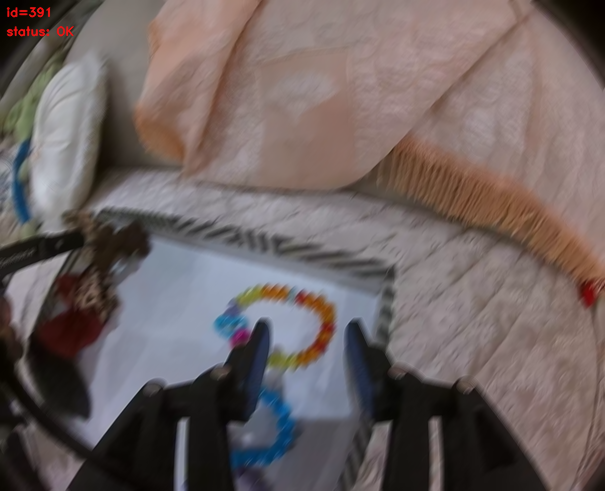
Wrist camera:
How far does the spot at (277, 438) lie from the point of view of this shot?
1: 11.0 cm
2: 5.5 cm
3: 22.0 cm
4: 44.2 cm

1

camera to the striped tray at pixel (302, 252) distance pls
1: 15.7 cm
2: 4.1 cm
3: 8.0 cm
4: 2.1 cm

1

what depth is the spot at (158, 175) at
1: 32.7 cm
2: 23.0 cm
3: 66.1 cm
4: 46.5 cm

1

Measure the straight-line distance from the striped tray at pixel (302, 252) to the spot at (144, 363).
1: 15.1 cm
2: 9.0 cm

1

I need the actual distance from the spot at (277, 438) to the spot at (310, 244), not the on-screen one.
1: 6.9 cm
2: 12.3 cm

2

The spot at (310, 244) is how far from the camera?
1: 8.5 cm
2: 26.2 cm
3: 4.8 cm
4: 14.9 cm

4

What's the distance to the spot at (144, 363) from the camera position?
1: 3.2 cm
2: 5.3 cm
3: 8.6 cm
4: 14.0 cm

4

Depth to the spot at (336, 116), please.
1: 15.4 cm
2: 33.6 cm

1

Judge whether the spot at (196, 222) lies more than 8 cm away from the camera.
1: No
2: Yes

2

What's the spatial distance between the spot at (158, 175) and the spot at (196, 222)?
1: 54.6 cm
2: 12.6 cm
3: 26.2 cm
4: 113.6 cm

3

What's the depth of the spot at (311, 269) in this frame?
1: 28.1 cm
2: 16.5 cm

2

